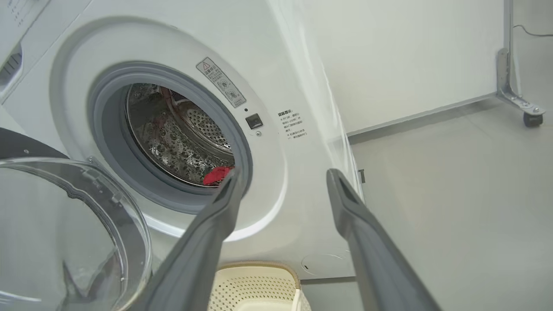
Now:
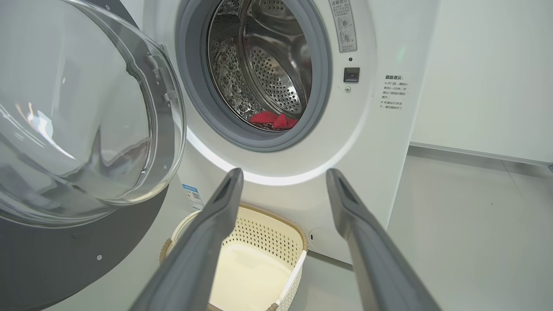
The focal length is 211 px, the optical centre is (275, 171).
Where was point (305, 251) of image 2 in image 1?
[297, 288]
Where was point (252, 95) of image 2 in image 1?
[207, 151]
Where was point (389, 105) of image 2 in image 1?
[295, 134]
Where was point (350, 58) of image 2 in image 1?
[245, 109]
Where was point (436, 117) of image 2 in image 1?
[377, 98]
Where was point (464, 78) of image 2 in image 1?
[383, 56]
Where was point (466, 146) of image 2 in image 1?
[417, 110]
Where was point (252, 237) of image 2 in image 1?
[252, 289]
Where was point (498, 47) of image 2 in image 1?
[398, 18]
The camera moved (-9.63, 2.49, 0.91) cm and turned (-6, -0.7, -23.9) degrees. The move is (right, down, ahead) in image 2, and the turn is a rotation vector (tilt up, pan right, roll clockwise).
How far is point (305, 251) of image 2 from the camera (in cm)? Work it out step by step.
In image 1: (297, 288)
Lens distortion: small
With the camera's turn undone = (297, 288) rotated by (6, 0.7, 23.9) degrees = (256, 261)
Shift in x = 256 - 305 = -49 px
Pixels from centre = 256 - 275 = -19 px
Depth = (focal length × move right - pixels from centre × move ahead) / shift = (211 × (-9.63) - (-19) × 0.91) / (-49) = (-2031.93 - (-17.29)) / (-49) = -2014.64 / (-49) = 41.1 cm
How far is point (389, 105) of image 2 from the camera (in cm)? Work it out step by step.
In image 1: (295, 134)
Lens distortion: small
With the camera's turn undone = (295, 134) rotated by (6, 0.7, 23.9) degrees = (316, 123)
Shift in x = 316 - 389 = -73 px
Pixels from centre = 316 - 275 = 41 px
Depth = (focal length × move right - pixels from centre × move ahead) / shift = (211 × (-9.63) - 41 × 0.91) / (-73) = (-2031.93 - 37.31) / (-73) = -2069.24 / (-73) = 28.3 cm
